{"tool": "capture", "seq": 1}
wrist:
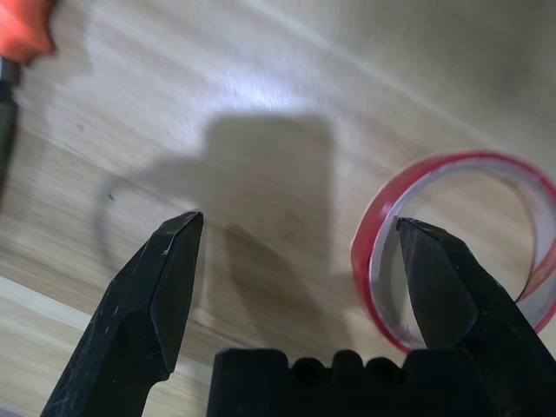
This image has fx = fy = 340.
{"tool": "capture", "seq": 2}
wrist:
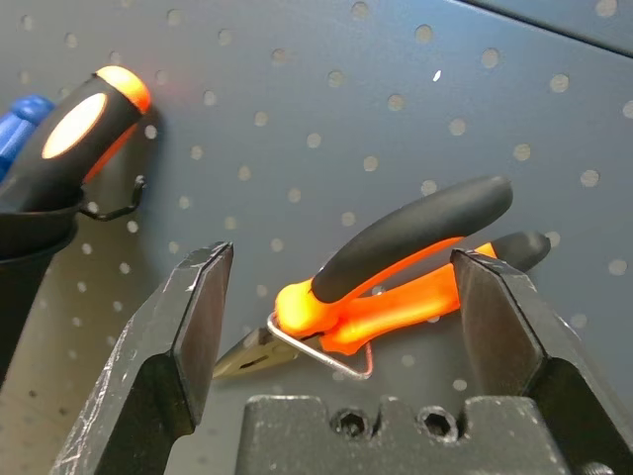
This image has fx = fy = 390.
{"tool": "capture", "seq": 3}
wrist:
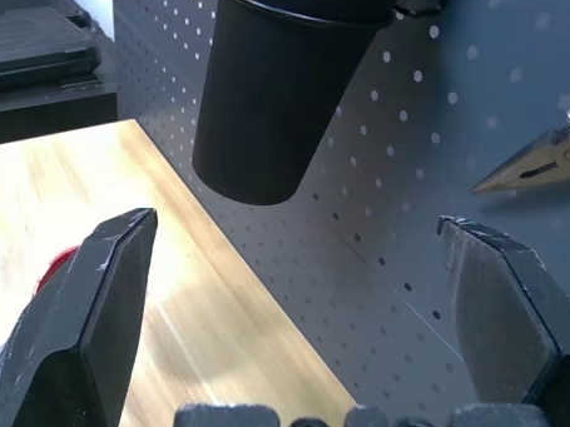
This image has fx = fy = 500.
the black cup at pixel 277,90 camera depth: 212 mm
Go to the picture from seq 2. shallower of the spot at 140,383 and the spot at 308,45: The spot at 140,383
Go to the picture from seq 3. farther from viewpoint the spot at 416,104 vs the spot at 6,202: The spot at 6,202
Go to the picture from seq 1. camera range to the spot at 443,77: 136 mm
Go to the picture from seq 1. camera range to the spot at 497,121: 139 mm
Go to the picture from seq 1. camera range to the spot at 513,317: 75 mm
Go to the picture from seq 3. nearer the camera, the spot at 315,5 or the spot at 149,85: The spot at 315,5
